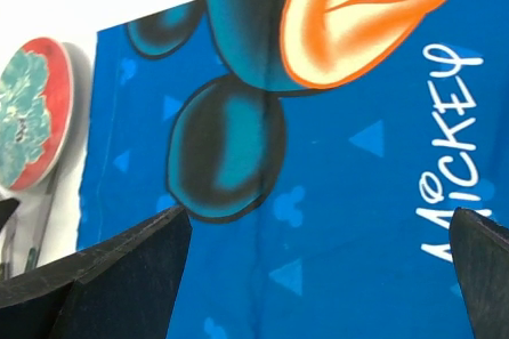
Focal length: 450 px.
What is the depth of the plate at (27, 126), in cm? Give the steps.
Physical size: about 21.4 cm
Opposite edges: (11, 190), (49, 38)
Apparent size = sqrt((49 - 11)^2 + (190 - 38)^2) = 157 px
Depth = focal length * physical size / apparent size = 450 * 21.4 / 157 = 61.3 cm
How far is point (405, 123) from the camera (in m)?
0.35
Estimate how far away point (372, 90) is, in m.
0.37
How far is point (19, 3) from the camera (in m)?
0.72
